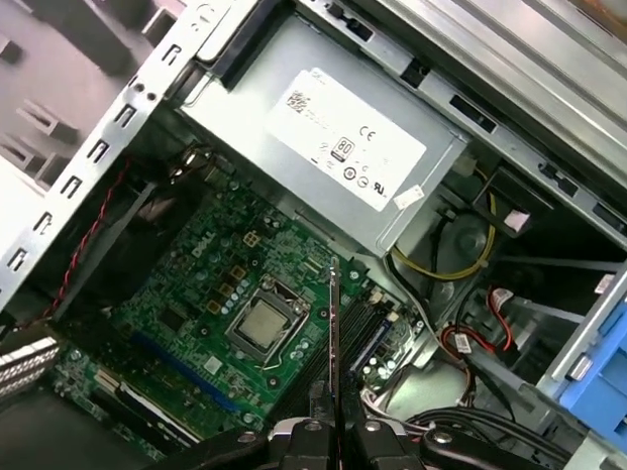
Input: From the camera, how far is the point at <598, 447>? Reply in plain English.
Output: The camera is 20.6 cm from the point at <598, 447>.
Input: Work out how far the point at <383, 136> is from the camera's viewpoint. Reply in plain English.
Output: Close to 21.2 cm.
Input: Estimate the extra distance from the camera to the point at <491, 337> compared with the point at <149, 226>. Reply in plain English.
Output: Just about 10.5 cm.
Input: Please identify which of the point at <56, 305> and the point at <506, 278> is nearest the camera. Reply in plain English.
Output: The point at <56, 305>, it seems.
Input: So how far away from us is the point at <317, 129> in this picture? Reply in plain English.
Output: The point at <317, 129> sits about 21.2 cm away.
